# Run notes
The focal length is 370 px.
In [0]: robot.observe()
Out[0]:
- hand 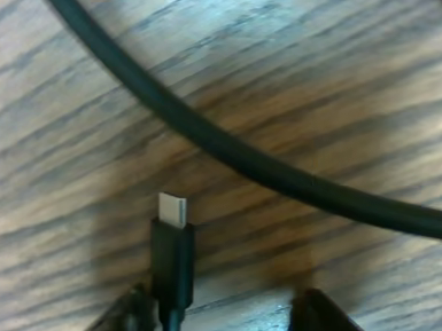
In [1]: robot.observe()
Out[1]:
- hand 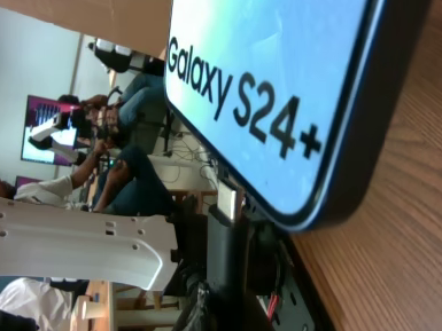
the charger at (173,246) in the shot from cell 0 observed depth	8.9 cm
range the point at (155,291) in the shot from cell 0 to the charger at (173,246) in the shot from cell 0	1.5 cm
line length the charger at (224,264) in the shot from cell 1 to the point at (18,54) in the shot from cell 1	410.8 cm
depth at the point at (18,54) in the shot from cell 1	356.7 cm
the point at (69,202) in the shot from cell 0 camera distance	9.5 cm
